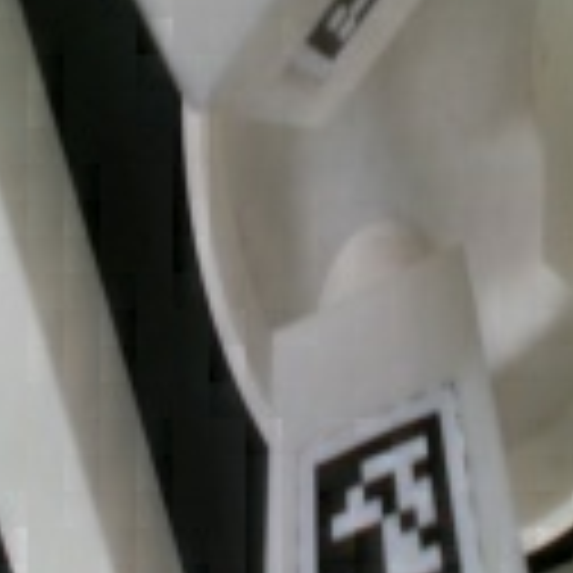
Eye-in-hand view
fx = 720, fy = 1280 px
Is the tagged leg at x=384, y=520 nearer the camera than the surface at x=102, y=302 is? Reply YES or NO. YES.
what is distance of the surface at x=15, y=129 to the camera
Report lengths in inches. About 5.9 inches.
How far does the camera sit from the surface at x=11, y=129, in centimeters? About 14.9 centimeters.
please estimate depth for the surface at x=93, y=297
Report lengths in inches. About 6.6 inches.
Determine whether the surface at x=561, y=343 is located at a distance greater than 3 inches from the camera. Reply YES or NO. YES.
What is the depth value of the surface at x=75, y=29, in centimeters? About 16.3 centimeters.
